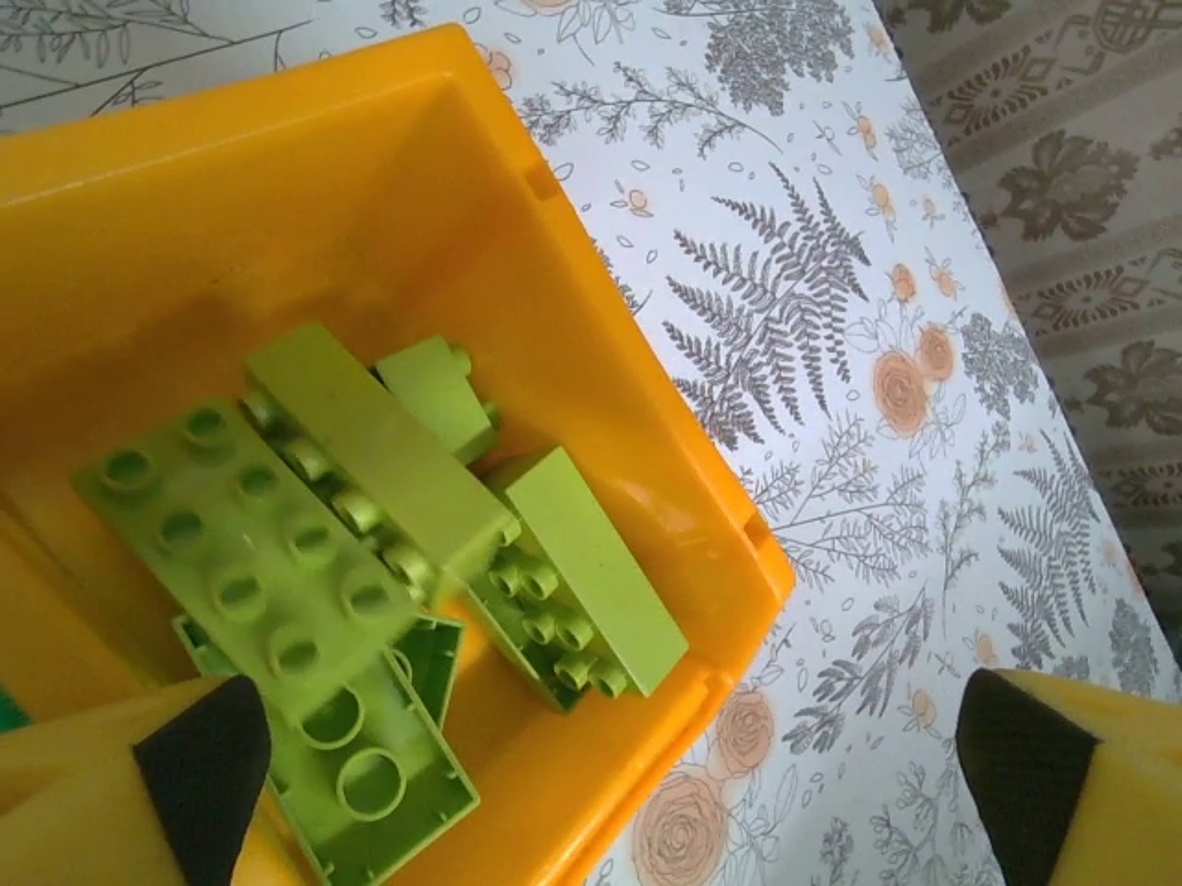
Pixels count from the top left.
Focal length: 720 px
**Question:** What is the longest dimension of the lime green lego seen at (x=289, y=595)? Answer in a sentence.
**Answer:** That's around 5.9 cm.

